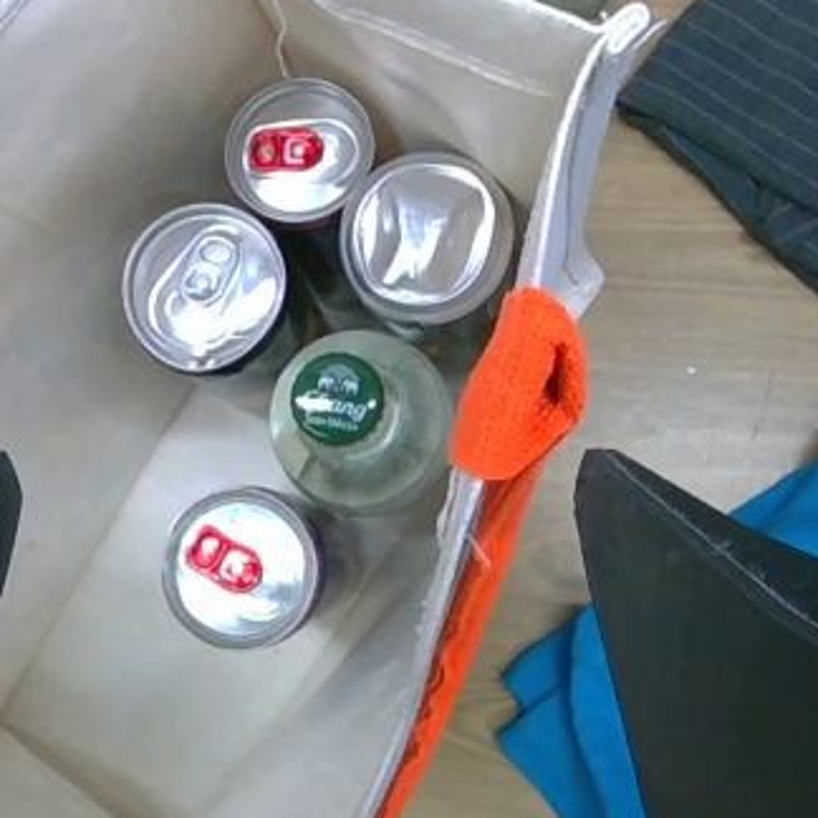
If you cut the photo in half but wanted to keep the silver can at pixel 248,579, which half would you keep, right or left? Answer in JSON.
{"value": "left"}
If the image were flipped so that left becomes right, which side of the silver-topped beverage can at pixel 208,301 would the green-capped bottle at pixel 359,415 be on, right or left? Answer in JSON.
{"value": "left"}
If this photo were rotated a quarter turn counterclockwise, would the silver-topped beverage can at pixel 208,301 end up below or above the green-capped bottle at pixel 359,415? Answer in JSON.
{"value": "below"}
